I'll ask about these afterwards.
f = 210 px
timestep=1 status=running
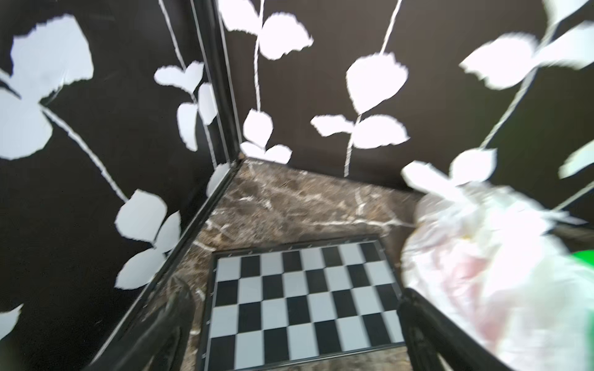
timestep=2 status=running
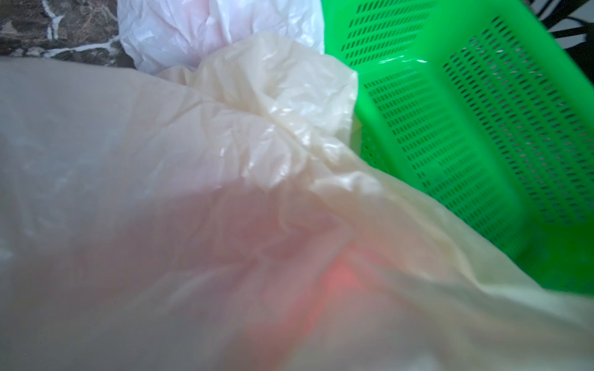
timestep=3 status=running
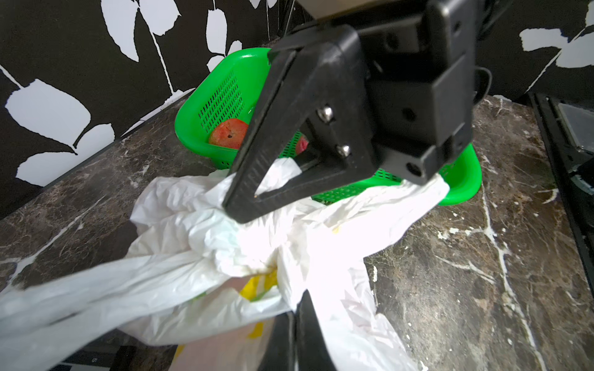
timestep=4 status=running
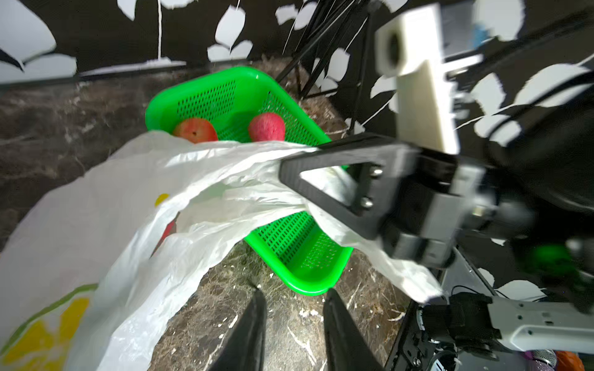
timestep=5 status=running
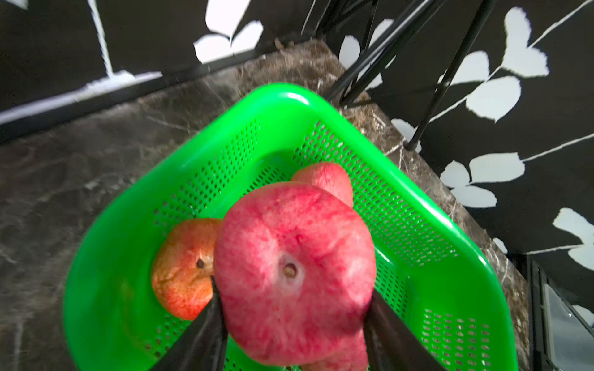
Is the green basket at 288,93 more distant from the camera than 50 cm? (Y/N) N
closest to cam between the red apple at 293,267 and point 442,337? The red apple at 293,267
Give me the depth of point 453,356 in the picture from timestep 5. 24.1 cm
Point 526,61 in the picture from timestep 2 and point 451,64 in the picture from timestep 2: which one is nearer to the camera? Point 526,61 in the picture from timestep 2
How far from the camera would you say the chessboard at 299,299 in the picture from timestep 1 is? 28.4 cm
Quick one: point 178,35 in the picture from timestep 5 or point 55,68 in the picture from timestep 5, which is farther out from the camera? Point 178,35 in the picture from timestep 5
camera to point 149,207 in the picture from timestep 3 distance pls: 11.2 cm
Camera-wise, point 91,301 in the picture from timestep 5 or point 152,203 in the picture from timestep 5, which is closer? Point 91,301 in the picture from timestep 5
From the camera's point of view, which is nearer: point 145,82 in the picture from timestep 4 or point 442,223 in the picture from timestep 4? Point 442,223 in the picture from timestep 4
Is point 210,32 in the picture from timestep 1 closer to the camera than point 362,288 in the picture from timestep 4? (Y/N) Y
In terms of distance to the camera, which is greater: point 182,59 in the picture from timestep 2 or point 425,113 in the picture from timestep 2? Point 425,113 in the picture from timestep 2
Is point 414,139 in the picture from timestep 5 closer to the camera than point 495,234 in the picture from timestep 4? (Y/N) N
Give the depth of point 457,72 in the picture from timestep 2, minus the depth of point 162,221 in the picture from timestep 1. -7.6 cm
